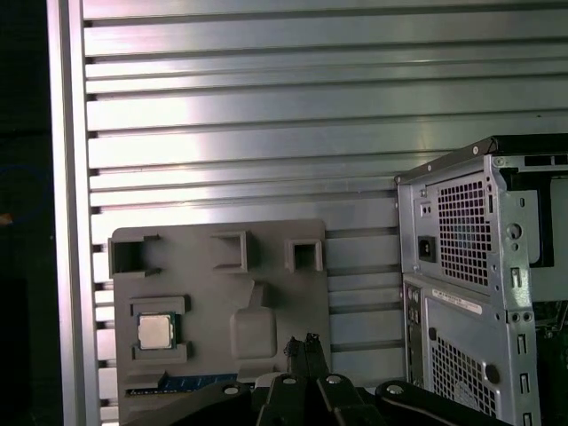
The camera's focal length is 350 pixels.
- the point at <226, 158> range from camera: 37.0 centimetres.
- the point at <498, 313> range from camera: 20.6 centimetres.
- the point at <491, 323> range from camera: 21.3 centimetres.
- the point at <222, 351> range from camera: 35.6 centimetres.
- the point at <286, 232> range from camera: 36.3 centimetres.
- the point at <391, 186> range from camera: 37.4 centimetres.
